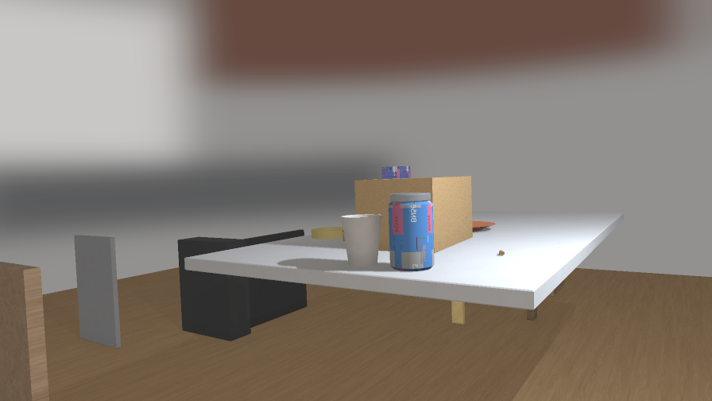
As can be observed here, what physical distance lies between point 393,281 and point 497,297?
18.1 centimetres

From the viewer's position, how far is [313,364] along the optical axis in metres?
2.71

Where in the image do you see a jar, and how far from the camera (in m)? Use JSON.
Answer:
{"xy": [411, 231], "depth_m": 0.883}

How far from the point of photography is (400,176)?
1517mm

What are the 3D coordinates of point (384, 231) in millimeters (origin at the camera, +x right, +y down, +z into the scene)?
(67, 73, 1149)

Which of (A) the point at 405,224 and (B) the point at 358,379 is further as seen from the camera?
(B) the point at 358,379

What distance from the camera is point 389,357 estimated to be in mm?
2763

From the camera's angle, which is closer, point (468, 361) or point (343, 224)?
point (343, 224)

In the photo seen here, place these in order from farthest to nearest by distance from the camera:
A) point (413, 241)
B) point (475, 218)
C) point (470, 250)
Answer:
point (475, 218) → point (470, 250) → point (413, 241)

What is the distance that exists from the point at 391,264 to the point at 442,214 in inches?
10.77

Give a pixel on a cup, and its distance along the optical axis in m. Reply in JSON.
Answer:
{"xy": [361, 239], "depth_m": 0.949}

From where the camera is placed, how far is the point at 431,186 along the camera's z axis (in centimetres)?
108.4

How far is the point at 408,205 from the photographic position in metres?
0.88

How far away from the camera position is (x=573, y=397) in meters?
2.20

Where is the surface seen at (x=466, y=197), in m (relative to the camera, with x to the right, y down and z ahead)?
(0.299, -0.007, 1.305)

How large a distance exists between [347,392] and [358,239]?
63.80 inches

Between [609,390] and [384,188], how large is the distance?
182.1cm

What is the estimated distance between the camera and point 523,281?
2.555 feet

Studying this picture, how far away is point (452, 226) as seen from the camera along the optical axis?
1.20 m
